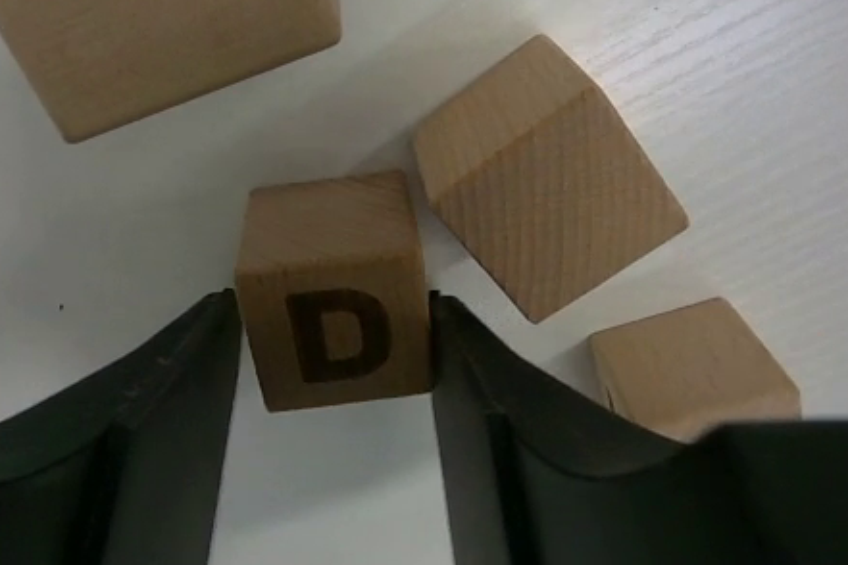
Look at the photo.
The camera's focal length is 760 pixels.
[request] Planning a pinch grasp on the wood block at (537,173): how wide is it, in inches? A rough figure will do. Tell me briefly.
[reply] Roughly 1 inch.
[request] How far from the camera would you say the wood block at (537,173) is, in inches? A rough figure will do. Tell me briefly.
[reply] Looks like 4 inches.
